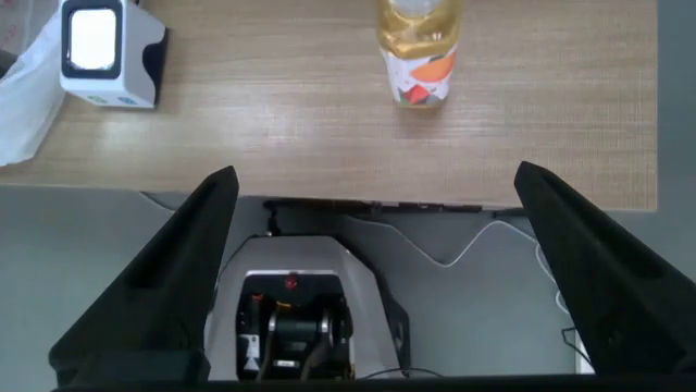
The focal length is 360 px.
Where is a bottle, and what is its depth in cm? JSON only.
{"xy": [419, 22], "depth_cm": 23.7}
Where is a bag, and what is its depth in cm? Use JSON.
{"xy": [33, 94], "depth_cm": 44.5}
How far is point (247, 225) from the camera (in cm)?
116.2
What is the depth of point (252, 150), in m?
0.41
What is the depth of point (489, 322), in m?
1.02
